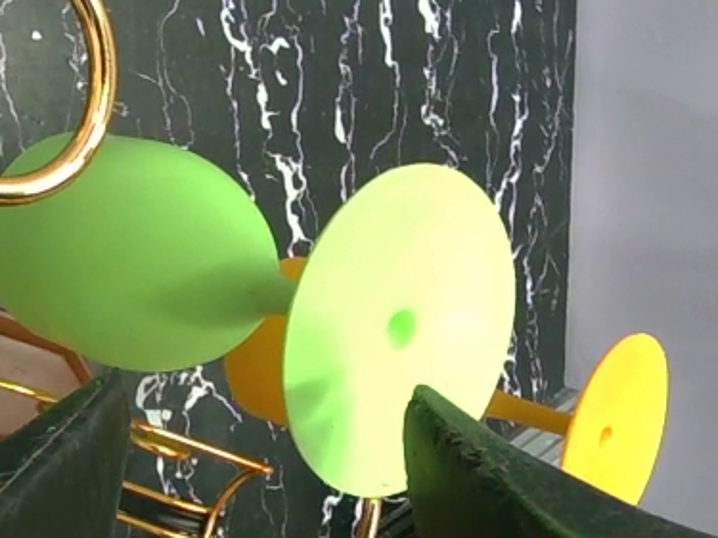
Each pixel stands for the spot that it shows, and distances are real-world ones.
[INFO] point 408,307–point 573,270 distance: 72.6 centimeters
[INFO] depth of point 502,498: 8.8 centimeters
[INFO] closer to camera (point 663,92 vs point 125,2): Point 125,2
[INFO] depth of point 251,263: 20.9 centimeters
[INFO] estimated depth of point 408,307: 16.7 centimeters
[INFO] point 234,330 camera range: 21.2 centimeters
